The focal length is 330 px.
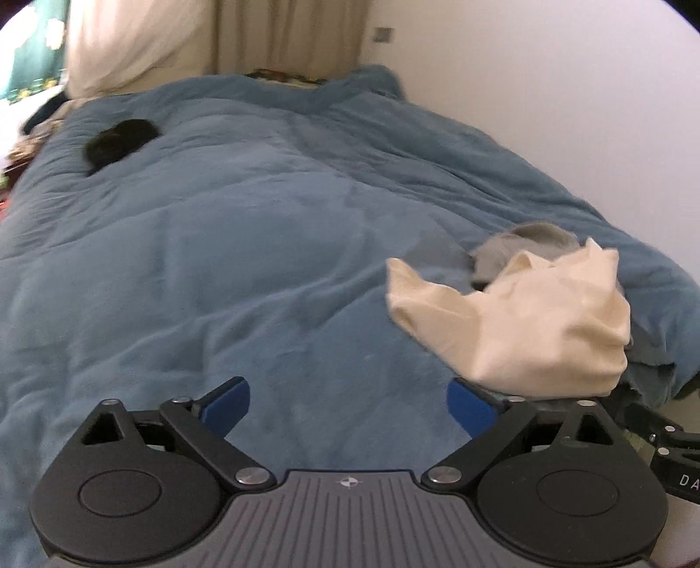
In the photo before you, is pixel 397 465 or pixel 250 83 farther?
pixel 250 83

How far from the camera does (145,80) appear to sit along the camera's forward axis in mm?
1077

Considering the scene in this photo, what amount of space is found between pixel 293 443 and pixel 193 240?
0.991 feet

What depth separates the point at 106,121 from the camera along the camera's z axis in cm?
86.4

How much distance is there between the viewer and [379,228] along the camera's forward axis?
433 mm

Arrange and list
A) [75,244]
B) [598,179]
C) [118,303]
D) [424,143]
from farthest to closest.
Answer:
1. [424,143]
2. [598,179]
3. [75,244]
4. [118,303]

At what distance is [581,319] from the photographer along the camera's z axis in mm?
252

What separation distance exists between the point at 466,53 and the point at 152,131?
1120 mm

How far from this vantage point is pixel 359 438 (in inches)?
9.82

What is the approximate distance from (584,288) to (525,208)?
486mm

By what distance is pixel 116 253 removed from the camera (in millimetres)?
387

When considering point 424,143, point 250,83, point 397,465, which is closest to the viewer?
point 397,465

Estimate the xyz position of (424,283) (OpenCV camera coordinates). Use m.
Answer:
(0.074, -0.024, 0.320)

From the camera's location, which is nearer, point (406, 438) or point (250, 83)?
point (406, 438)

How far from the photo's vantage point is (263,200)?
17.71 inches

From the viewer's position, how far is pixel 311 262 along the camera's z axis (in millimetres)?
370

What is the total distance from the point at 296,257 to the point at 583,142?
82.3 centimetres

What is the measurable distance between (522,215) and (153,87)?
1703 mm

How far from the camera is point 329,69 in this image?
1431 mm

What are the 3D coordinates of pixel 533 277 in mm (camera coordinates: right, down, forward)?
(195, -32, 306)

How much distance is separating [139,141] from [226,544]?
1.121 metres

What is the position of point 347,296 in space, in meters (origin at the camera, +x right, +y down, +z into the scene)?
(-0.003, -0.012, 0.335)

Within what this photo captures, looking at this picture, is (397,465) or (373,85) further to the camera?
(373,85)
